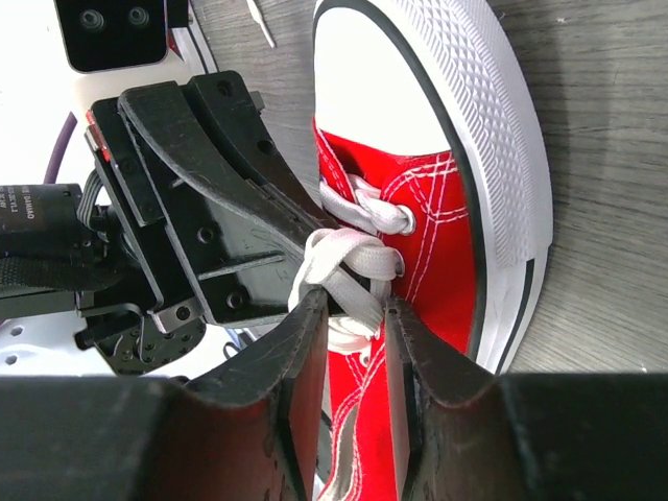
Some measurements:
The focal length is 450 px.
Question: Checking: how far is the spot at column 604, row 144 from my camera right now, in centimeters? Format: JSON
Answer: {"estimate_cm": 11.7}

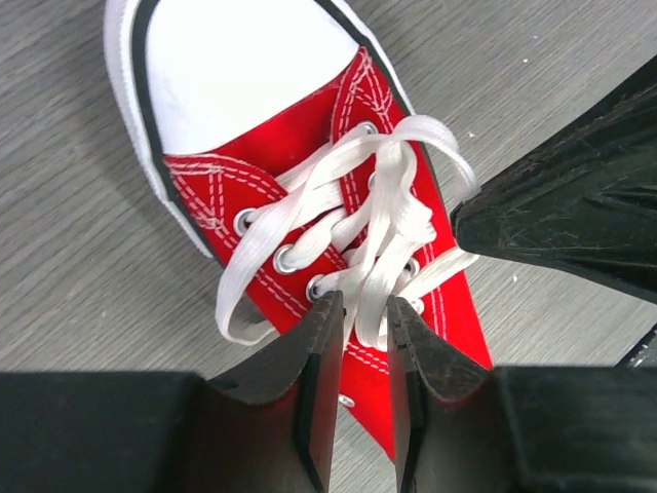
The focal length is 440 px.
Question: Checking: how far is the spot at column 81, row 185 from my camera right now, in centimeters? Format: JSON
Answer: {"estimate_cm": 15.6}

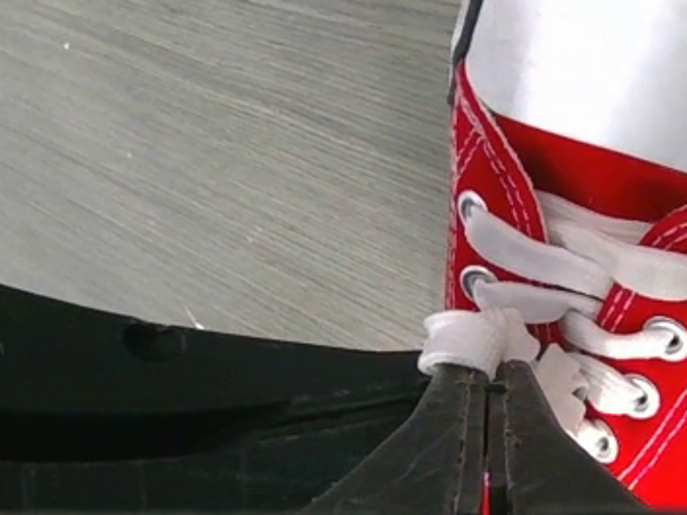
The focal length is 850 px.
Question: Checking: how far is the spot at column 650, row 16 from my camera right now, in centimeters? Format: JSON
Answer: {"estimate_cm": 12.2}

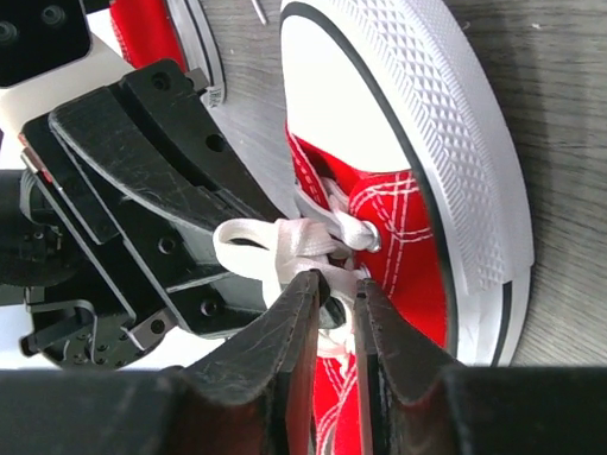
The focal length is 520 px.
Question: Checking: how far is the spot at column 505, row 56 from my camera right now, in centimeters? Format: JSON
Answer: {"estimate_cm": 13.3}

